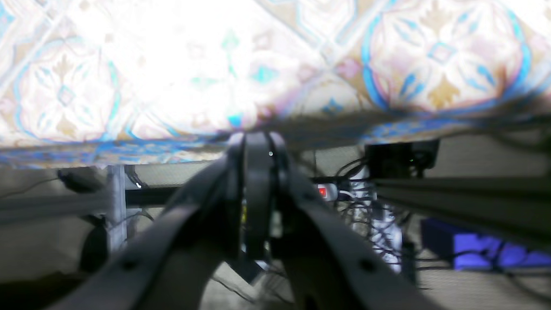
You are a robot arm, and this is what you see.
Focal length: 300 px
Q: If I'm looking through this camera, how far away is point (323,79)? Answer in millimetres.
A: 182 millimetres.
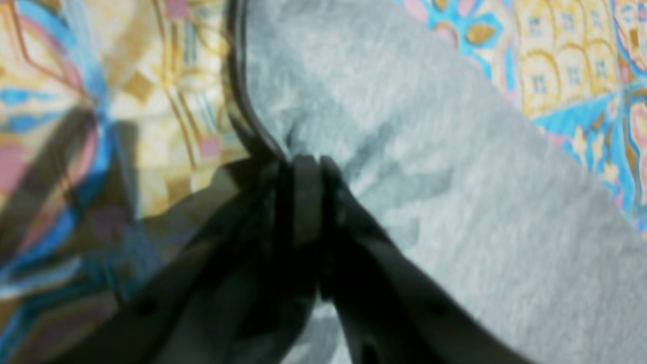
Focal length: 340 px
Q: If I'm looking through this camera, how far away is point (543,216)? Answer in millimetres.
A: 188 millimetres.
